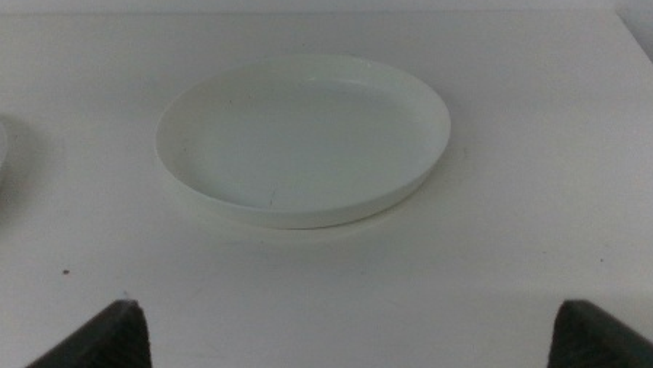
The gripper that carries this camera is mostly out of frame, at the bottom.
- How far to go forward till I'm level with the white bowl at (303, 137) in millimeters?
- Looks like 313 millimeters.
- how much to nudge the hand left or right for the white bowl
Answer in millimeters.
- For the white bowl: 13 millimeters to the left.
